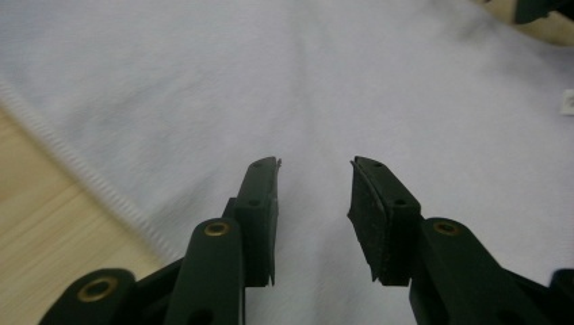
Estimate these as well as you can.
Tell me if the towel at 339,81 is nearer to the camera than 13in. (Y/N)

Y

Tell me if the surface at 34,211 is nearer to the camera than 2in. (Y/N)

N

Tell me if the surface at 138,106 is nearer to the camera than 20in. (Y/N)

Y

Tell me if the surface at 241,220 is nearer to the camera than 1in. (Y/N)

N

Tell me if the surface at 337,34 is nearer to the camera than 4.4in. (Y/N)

N

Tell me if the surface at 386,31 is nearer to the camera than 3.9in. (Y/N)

N

